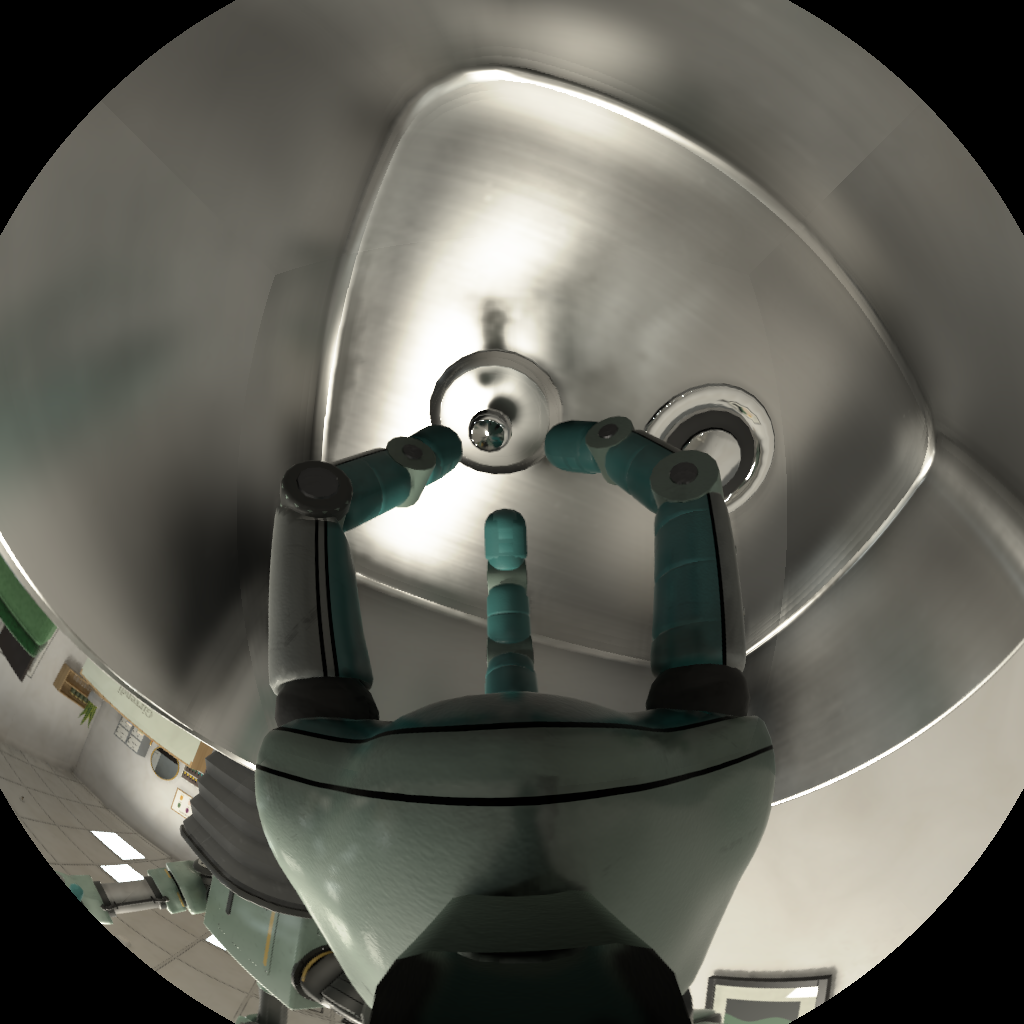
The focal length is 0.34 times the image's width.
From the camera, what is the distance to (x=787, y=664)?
24.7 centimetres

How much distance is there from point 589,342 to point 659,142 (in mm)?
109

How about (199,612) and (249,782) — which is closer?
(199,612)

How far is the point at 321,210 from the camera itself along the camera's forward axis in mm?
89

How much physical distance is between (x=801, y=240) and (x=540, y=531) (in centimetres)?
23.0

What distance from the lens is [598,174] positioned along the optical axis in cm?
9.6

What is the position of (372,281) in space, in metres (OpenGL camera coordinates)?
(-0.067, 0.110, -0.133)

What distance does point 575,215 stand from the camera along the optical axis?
0.362 feet

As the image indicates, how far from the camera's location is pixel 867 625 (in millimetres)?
178

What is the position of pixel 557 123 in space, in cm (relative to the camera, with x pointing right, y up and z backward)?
(1.9, 16.5, -8.1)

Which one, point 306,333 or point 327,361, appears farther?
point 327,361

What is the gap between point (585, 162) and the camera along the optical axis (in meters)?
0.093

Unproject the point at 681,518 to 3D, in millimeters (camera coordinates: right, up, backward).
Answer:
(35, -1, -67)

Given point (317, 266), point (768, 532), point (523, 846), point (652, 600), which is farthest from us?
point (652, 600)

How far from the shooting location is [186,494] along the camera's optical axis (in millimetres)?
94

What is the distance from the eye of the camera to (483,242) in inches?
4.78

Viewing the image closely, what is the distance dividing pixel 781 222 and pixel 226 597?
342mm

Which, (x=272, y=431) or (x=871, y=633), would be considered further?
(x=871, y=633)

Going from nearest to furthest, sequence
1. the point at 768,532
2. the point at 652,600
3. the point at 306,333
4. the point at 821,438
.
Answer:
1. the point at 306,333
2. the point at 821,438
3. the point at 768,532
4. the point at 652,600

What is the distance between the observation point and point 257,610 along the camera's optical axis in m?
0.179

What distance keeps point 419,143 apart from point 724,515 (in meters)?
0.187

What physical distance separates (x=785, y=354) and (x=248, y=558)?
312 millimetres

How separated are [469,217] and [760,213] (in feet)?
0.450
